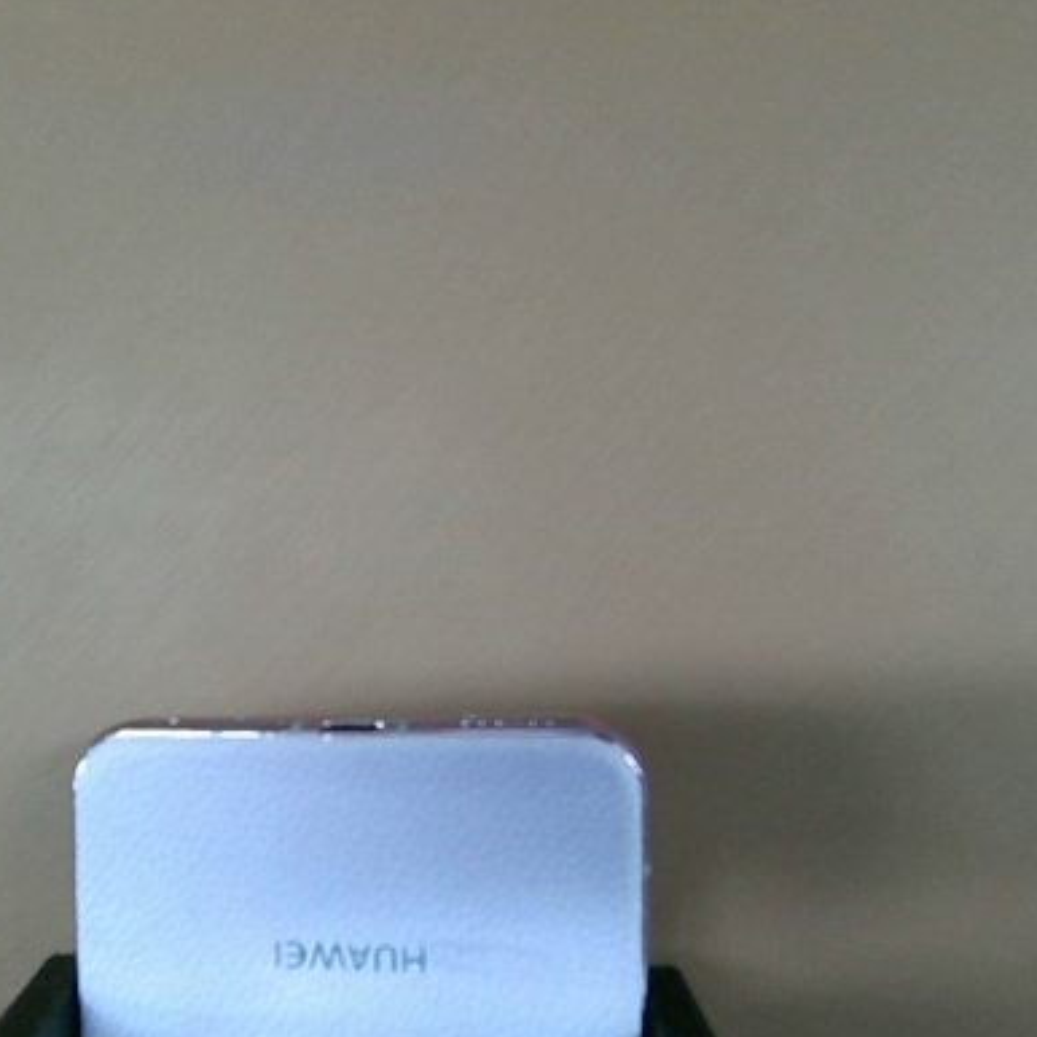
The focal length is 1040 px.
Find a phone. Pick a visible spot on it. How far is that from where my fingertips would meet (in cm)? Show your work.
Where the fingertips would meet: at (376, 1000), depth: about 16.4 cm
Phone: at (364, 933), depth: about 13.3 cm
Forward = object depth - fingertip depth = 13.3 - 16.4 = -3.1 cm
Right of the fingertips: about 0.0 cm
Down from the fingertips: about -2.0 cm
Distance = sqrt(forward^2 + right^2 + down^2) = sqrt((-3.1)^2 + 0.0^2 + (-2.0)^2) = 3.7 cm
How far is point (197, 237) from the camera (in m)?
0.166
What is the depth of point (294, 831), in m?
0.133
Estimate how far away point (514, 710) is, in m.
0.164
